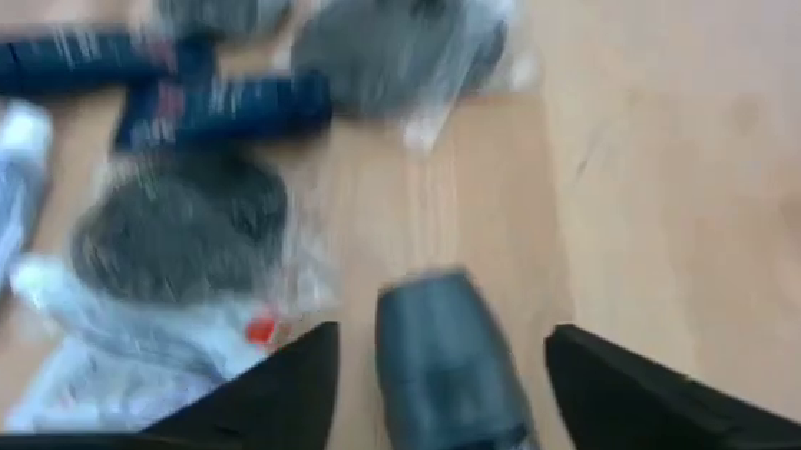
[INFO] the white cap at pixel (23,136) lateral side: left
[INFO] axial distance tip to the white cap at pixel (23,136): 109 mm
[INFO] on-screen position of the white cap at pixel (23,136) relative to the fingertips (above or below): above
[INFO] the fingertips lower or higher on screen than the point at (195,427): higher
